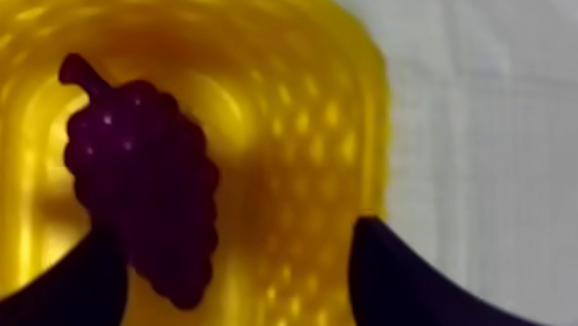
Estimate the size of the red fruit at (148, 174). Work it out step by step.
Actual span ≈ 11.2 cm
Endpoints: (61, 65), (211, 253)
Span in pixels = √((211 - 61)² + (253 - 65)²) = 241 px
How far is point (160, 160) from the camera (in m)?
0.22
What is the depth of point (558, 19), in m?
0.31
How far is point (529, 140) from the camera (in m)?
0.30
